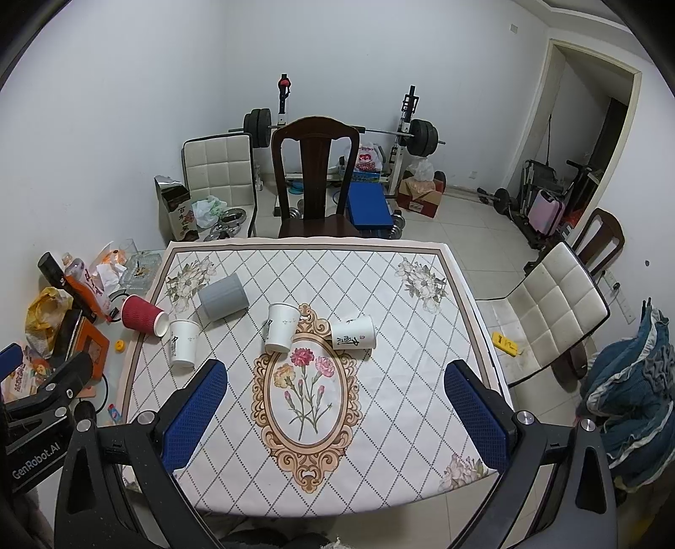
**To stop the white paper cup at pixel (x=284, y=317) from being pushed sideways into the red ribbed paper cup at pixel (x=139, y=315), which side of the white paper cup at pixel (x=284, y=317) should a stopper go on, right or left, as the camera sees it?**
left

**Which direction, left or right in the image, do you nudge the white paper cup at pixel (x=284, y=317) to move it nearer the red ribbed paper cup at pixel (x=139, y=315)?**
left

